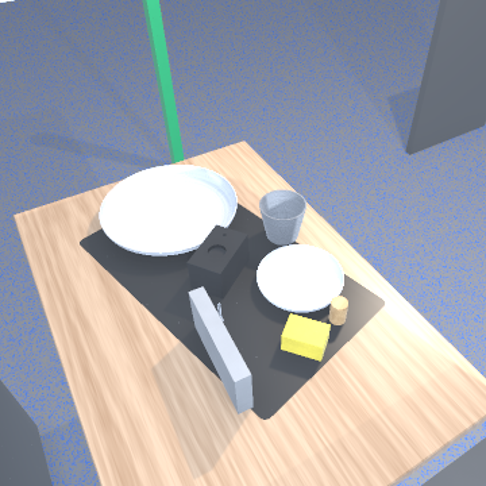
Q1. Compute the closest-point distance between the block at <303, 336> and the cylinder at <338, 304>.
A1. 0.030 m

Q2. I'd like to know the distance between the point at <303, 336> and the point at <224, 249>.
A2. 0.214 m

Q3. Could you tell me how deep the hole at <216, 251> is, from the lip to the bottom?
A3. 0.007 m

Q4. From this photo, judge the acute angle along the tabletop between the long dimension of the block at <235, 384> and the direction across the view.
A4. 65 deg

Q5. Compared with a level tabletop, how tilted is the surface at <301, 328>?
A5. 0 deg

